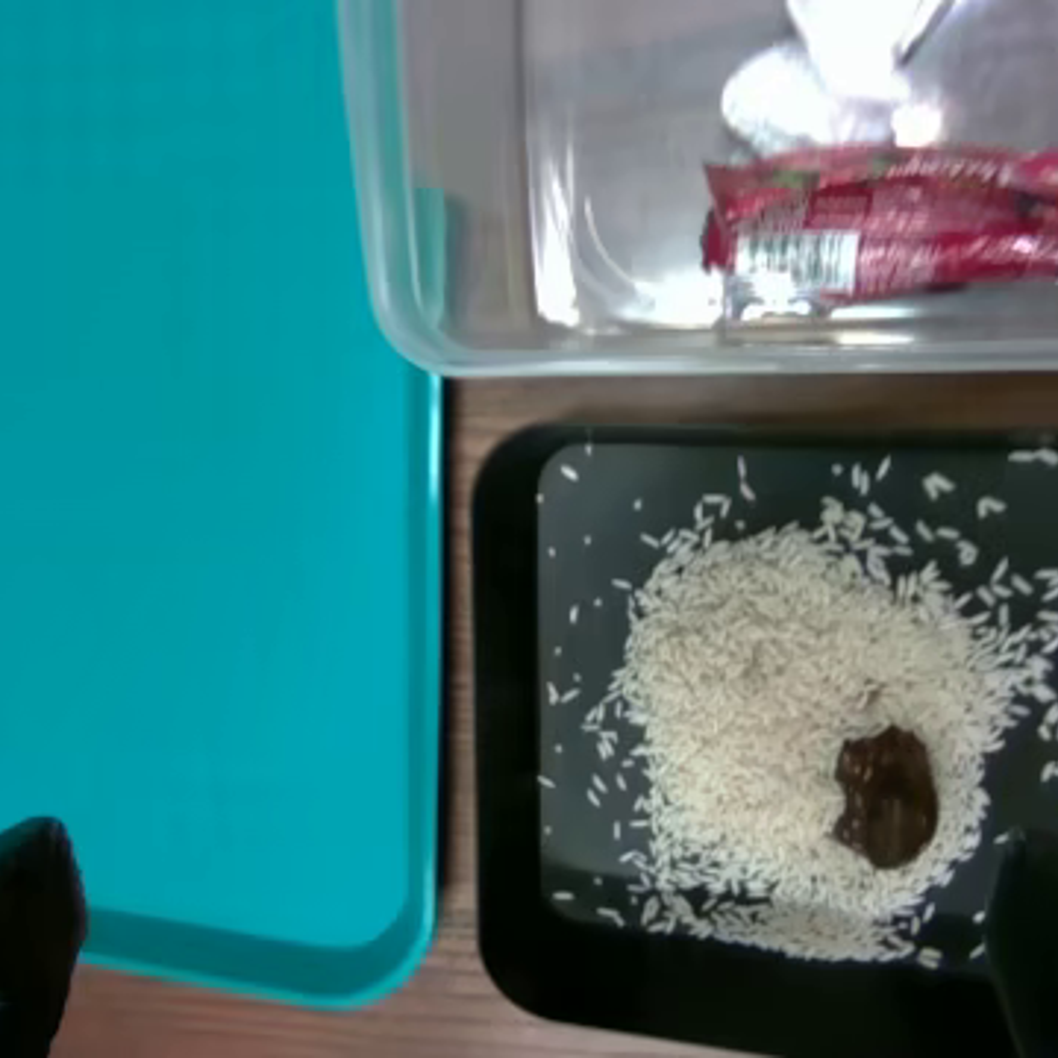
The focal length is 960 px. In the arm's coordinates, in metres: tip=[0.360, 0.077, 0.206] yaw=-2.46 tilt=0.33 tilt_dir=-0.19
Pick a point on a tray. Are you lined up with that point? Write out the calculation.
Tray: at (45, 430)
Where the gripper would land: (680, 520)
Gap right in the image ≈ -0.231 m
Gap up in the image ≈ 0.023 m
Image right, in the arm's axes = (cos(yaw), sin(yaw)) = (cos(-2.46), sin(-2.46)) = (-0.777, -0.630)
Image up, in the arm's axes = (-sin(yaw), cos(yaw)) = (0.630, -0.777)
Move = gap right * image right + gap up * image up = -0.231 * (-0.777, -0.630) + 0.023 * (0.630, -0.777) = (0.194, 0.128) m
Goal = tip + move = (0.360, 0.077) + (0.194, 0.128) = (0.554, 0.205) m
Length of the move = sqrt(0.194^2 + 0.128^2) = 0.232 m
Lined up (within 0.02 m)? 0.232 >= 0.02, so no
